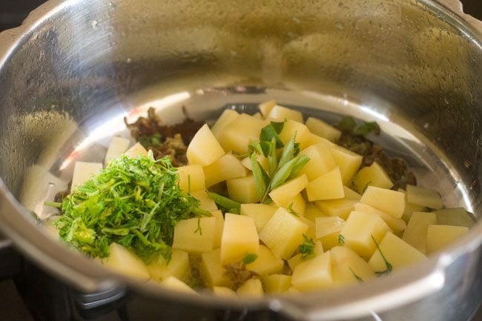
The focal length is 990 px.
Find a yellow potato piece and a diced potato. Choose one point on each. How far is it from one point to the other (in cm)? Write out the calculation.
Yellow potato piece: at (204, 147), depth ≈ 52.5 cm
Diced potato: at (394, 253), depth ≈ 47.3 cm
Offset in the image plane ≈ 10.6 cm
Depth offset = 52.5 − 47.3 = 5.2 cm
Straight-line distance = √(offset in the image plane² + depth offset²) = √(10.6² + 5.2²) = 11.8 cm
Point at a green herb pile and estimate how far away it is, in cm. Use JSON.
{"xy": [127, 208], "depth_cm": 47.5}
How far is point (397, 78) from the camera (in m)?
0.579
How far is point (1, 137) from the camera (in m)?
0.494
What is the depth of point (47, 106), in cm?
54.2
